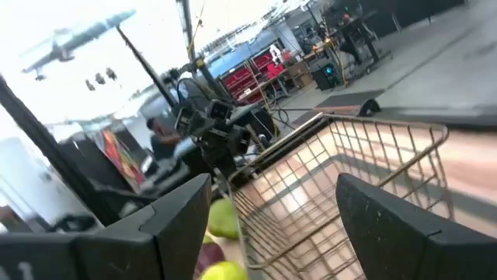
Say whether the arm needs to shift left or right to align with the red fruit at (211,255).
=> left
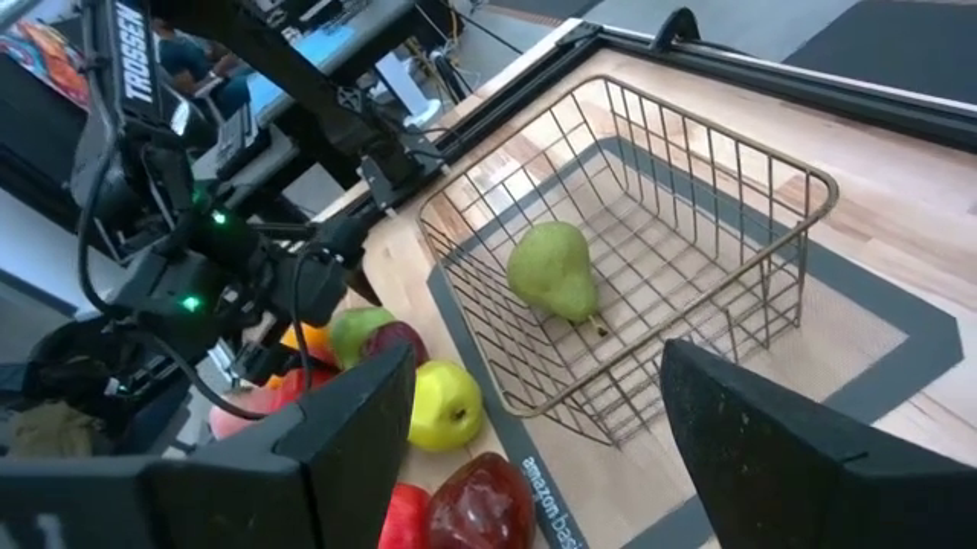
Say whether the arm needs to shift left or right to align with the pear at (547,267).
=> right
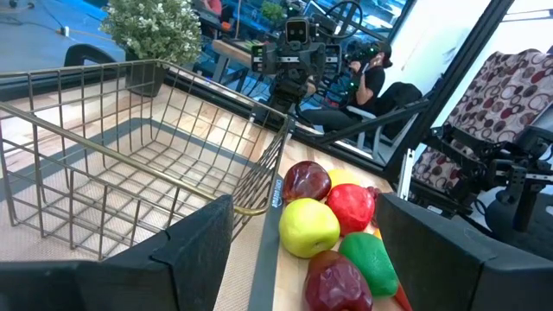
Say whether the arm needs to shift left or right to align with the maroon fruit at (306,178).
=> right
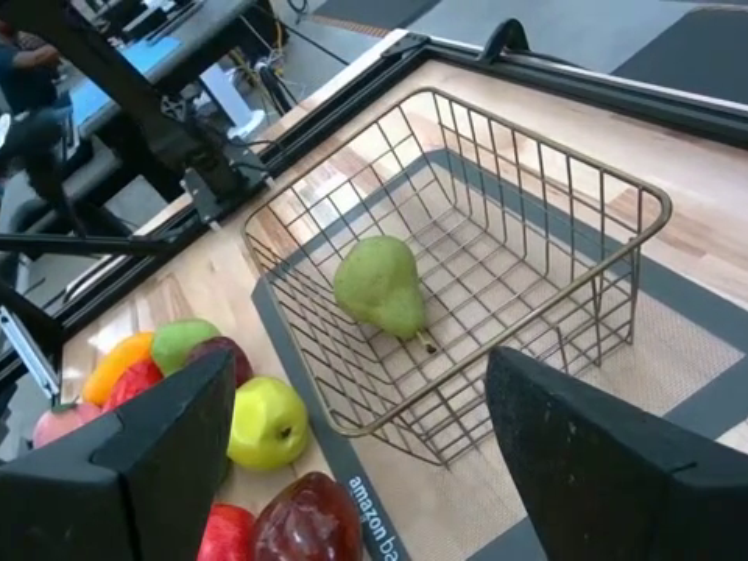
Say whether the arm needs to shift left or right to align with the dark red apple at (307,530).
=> left
